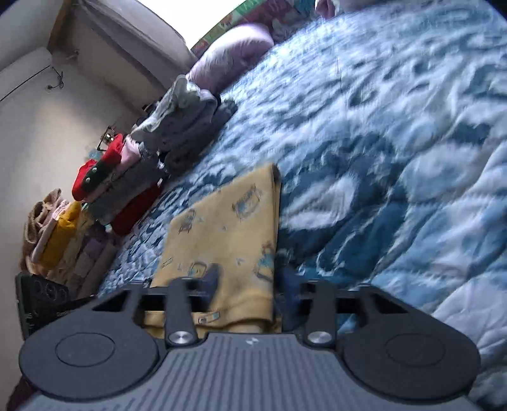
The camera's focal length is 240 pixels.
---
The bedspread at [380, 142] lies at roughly 158 millimetres from the camera.
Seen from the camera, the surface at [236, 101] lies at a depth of 657 millimetres.
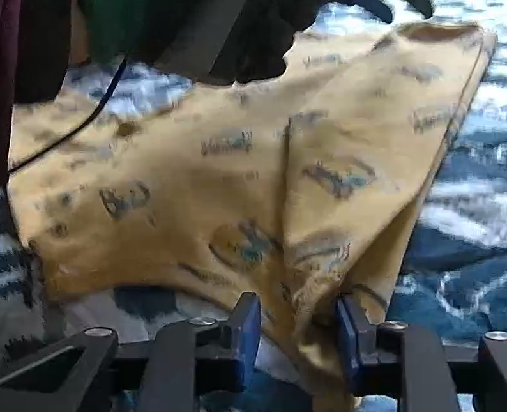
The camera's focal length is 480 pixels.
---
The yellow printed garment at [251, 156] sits 265 millimetres from the camera.
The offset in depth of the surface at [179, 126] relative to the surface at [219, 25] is 91 millimetres.
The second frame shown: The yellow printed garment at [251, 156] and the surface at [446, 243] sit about 122 millimetres from each other.
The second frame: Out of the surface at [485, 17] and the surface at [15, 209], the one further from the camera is the surface at [485, 17].
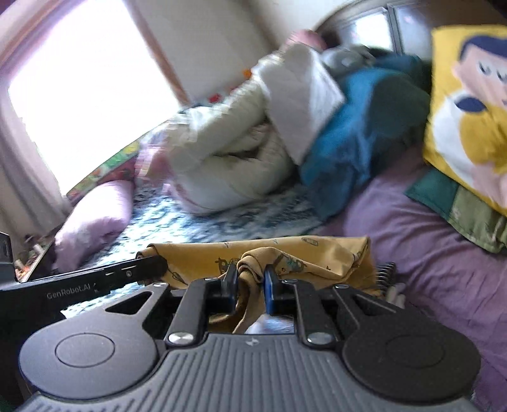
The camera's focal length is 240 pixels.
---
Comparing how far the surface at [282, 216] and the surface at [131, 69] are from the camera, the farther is the surface at [131, 69].
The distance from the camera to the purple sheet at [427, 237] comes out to 315 millimetres.
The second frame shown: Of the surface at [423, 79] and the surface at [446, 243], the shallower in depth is the surface at [446, 243].
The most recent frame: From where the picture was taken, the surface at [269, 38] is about 1260 millimetres away.
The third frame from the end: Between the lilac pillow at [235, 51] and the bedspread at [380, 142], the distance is 1230 millimetres.
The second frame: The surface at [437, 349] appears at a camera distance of 82 millimetres.
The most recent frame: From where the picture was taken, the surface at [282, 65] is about 601 millimetres away.
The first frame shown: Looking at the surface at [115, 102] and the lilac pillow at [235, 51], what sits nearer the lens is the lilac pillow at [235, 51].
